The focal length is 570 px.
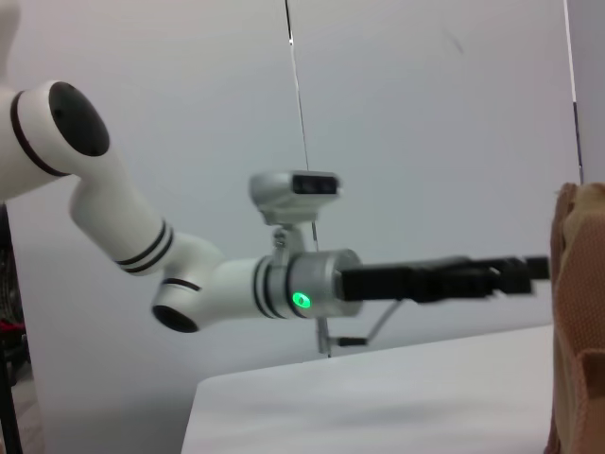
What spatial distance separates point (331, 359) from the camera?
856mm

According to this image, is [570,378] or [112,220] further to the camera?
[112,220]

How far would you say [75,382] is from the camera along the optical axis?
0.825 m

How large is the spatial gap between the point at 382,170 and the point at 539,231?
257 mm

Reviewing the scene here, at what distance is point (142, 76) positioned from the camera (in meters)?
0.796

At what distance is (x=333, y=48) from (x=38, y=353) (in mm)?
599

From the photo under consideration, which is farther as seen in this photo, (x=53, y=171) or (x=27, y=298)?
(x=27, y=298)

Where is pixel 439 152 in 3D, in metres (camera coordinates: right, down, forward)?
(0.191, -0.111, 0.841)

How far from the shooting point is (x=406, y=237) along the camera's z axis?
2.798ft

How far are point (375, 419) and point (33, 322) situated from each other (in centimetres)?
49.7

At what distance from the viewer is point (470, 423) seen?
61.5cm

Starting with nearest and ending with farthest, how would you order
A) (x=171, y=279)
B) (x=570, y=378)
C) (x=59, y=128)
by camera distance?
(x=570, y=378), (x=59, y=128), (x=171, y=279)

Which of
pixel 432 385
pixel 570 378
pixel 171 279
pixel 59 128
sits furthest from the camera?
pixel 432 385

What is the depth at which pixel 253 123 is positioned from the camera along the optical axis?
814mm

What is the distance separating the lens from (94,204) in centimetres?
50.7

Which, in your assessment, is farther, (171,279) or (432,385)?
(432,385)

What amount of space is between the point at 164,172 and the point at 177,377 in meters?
0.298

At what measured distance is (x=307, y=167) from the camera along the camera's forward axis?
2.716 feet

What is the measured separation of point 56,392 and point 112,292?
0.164 metres

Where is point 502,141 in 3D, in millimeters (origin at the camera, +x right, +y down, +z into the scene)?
(285, -128, 847)

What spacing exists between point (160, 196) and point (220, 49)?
0.728 ft

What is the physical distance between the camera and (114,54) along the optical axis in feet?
2.595

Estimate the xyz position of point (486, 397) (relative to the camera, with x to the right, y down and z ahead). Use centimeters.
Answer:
(20.6, 19.7, 67.0)
